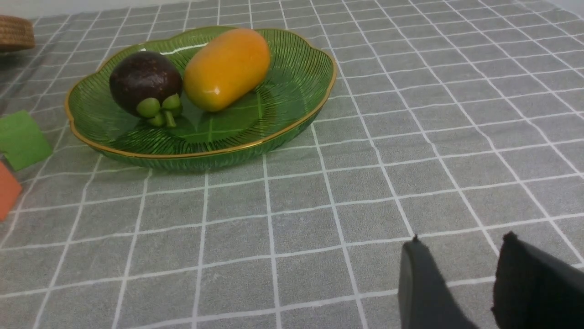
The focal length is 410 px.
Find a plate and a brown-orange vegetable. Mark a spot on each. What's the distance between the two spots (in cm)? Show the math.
Plate: pixel (216, 140), depth ≈ 38.1 cm
Brown-orange vegetable: pixel (226, 70), depth ≈ 38.6 cm
Difference in the image plane ≈ 6.6 cm
Depth difference = 38.6 - 38.1 = 0.5 cm
Distance = √(difference in the image plane² + depth difference²) = √(6.6² + 0.5²) = 6.6 cm
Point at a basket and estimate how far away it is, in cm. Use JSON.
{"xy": [17, 32], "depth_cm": 47.6}
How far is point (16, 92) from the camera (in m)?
0.479
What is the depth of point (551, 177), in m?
0.318
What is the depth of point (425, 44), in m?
0.510
